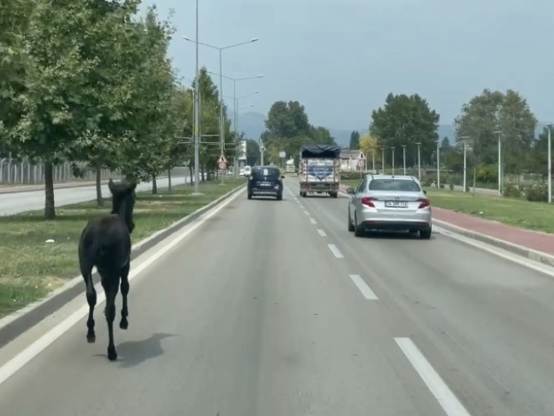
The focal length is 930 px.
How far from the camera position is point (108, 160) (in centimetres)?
2944

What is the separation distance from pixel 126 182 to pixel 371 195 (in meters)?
13.7

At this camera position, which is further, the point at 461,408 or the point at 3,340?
the point at 3,340

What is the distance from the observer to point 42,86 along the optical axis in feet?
78.8

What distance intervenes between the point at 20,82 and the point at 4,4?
2.72m

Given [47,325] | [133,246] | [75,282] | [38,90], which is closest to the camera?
[47,325]

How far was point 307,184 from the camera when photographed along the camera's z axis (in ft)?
191

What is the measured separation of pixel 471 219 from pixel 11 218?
14884 mm

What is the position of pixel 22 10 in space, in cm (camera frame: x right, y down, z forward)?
(-492, -382, 1798)

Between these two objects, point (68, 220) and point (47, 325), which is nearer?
point (47, 325)

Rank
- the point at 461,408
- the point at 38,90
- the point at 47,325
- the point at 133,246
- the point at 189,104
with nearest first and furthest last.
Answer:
the point at 461,408 → the point at 47,325 → the point at 133,246 → the point at 38,90 → the point at 189,104

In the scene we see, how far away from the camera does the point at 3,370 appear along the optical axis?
7886mm

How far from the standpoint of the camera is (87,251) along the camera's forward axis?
28.7ft

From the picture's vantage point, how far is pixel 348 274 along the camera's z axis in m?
15.6

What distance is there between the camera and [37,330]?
9.90 m

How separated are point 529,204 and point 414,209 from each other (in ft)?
86.2

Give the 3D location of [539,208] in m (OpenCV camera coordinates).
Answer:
(12.01, 0.00, 43.00)

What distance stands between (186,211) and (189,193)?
70.0 feet

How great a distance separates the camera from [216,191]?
6231 centimetres

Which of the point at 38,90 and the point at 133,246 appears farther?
the point at 38,90

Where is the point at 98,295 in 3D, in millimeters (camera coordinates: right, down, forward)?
(-2407, 1185, 12577)

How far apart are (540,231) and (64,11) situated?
46.4 feet

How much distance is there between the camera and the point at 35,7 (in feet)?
61.5
